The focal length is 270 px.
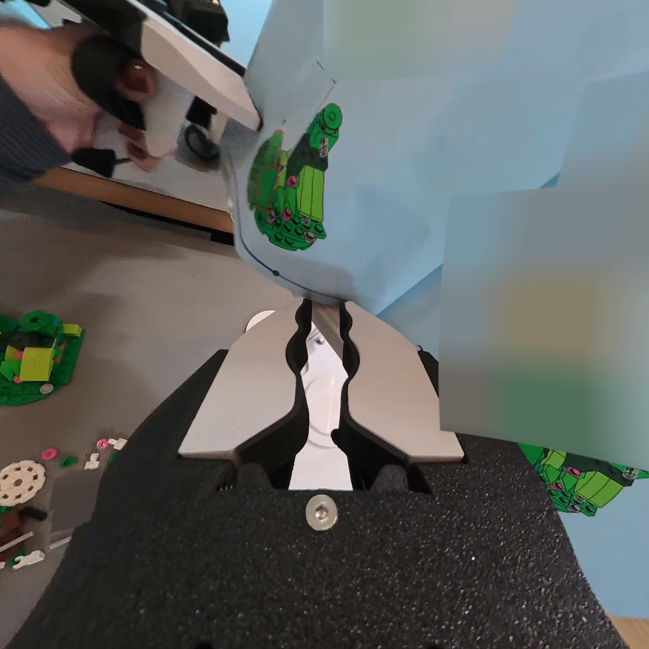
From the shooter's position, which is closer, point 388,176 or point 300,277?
point 388,176

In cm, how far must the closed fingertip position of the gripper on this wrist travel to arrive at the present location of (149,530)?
11.1

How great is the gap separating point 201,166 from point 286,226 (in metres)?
0.244

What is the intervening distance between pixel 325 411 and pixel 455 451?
9.28 inches

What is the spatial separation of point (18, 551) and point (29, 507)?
0.026 meters

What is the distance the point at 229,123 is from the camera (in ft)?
0.513

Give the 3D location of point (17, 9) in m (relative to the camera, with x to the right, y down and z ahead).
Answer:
(-0.306, -0.313, 0.271)

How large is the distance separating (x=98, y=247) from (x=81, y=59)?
0.188m

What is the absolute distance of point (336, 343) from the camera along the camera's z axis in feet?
0.483

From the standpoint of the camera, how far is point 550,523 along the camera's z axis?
0.052 m

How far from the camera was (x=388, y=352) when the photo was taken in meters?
0.094

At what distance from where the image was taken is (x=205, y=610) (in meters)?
0.039

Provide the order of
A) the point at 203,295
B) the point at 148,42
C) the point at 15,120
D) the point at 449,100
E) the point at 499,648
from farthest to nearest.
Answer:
the point at 203,295
the point at 15,120
the point at 148,42
the point at 449,100
the point at 499,648

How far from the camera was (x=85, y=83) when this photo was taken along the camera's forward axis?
13.8 centimetres

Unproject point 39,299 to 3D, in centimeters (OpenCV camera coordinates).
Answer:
(-25.3, -2.2, 24.2)

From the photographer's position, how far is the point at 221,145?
0.161 m

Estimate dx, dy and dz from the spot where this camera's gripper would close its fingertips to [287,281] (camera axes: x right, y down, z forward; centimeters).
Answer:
(-2.0, -1.3, 0.2)

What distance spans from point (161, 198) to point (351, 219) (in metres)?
0.247

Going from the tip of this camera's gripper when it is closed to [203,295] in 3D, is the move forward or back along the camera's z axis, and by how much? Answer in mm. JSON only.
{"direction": "forward", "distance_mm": 155}

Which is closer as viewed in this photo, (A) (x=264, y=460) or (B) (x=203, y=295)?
(A) (x=264, y=460)

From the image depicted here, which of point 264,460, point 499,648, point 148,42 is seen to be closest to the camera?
point 499,648

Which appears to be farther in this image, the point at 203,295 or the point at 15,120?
the point at 203,295

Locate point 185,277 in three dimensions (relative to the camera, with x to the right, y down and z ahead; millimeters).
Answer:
(-152, -52, 298)

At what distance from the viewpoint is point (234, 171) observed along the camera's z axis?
14.7cm

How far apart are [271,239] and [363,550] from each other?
0.403ft

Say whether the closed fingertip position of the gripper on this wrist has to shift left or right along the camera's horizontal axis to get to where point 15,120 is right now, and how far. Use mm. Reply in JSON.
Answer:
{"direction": "left", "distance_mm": 170}

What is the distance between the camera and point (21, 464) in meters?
0.198
